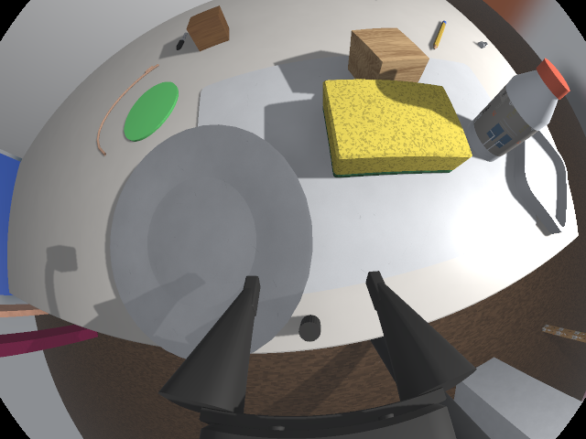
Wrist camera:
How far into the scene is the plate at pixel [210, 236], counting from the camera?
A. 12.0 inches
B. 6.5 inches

B

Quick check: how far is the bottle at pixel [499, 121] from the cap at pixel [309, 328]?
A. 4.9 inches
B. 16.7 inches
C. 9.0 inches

C

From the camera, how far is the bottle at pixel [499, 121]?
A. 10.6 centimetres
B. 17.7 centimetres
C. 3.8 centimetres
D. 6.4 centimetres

A

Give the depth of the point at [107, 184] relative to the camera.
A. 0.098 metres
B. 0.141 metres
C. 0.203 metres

C

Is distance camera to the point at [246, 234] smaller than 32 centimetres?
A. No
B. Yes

B

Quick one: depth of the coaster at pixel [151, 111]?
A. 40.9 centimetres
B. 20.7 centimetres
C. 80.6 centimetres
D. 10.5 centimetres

B

